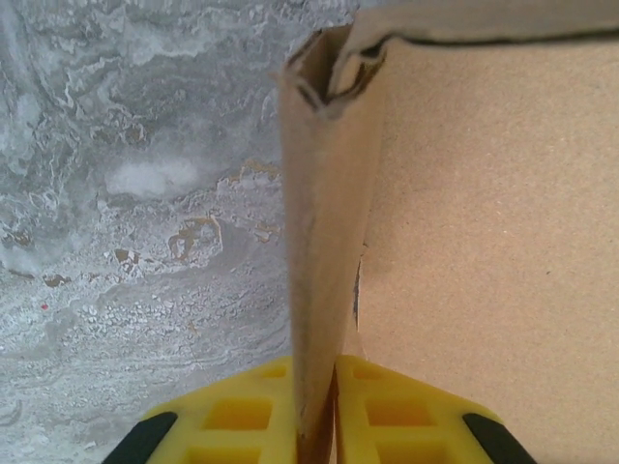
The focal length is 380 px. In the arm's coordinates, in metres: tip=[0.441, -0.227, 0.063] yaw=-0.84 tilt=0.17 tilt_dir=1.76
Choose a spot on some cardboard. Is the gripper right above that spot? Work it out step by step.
Cardboard: at (488, 300)
Going straight down, the gripper lands at: (337, 291)
Error right in the image: about 0.051 m
Error up in the image: about 0.000 m
Image right, in the arm's axes = (cos(yaw), sin(yaw)) = (cos(-0.84), sin(-0.84)) = (0.667, -0.745)
Image up, in the arm's axes = (-sin(yaw), cos(yaw)) = (0.745, 0.667)
Move = error right * image right + error up * image up = 0.051 * (0.667, -0.745) + 0.000 * (0.745, 0.667) = (0.034, -0.038) m
New position = tip + move = (0.441, -0.227) + (0.034, -0.038) = (0.475, -0.265) m
Length of the move = sqrt(0.034^2 + (-0.038)^2) = 0.051 m
Lined up (within 0.02 m)? 0.051 >= 0.02, so no
